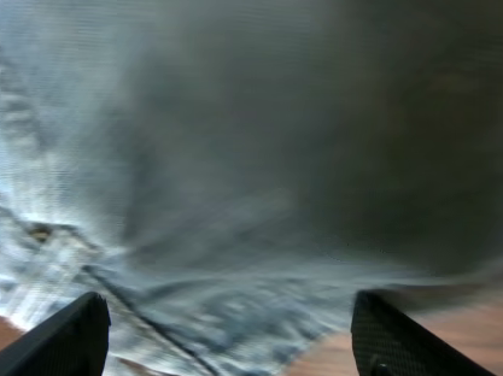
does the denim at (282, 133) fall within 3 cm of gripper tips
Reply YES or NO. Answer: NO
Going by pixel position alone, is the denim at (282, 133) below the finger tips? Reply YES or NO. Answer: NO
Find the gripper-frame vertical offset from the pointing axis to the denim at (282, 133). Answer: up by 4.4 cm
